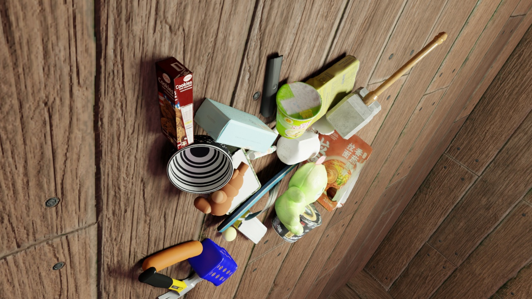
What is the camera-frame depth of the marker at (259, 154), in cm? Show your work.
Edges: (247, 155), (276, 149)
Physical size across the view ≈ 7.0 cm
Size in the image = √((276 - 247)² + (155 - 149)²) = 30 px
Focal length ≈ 380 px
Depth = focal length × physical size / size in the image = 380 × 7.0 / 30 = 88.7 cm
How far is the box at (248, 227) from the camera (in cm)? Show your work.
Edges: (238, 219), (260, 240)
Physical size across the view ≈ 9.1 cm
Size in the image = √((260 - 238)² + (240 - 219)²) = 30 px
Depth = focal length × physical size / size in the image = 380 × 9.1 / 30 = 115.3 cm
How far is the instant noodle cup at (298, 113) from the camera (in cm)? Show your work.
Edges: (296, 81), (296, 138)
Physical size across the view ≈ 12.5 cm
Size in the image = 138 - 81 = 57 px
Depth = focal length × physical size / size in the image = 380 × 12.5 / 57 = 83.3 cm
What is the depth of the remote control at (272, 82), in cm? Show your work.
Edges: (275, 57), (266, 117)
Physical size across the view ≈ 12.7 cm
Size in the image = √((275 - 266)² + (117 - 57)²) = 61 px
Depth = focal length × physical size / size in the image = 380 × 12.7 / 61 = 79.1 cm
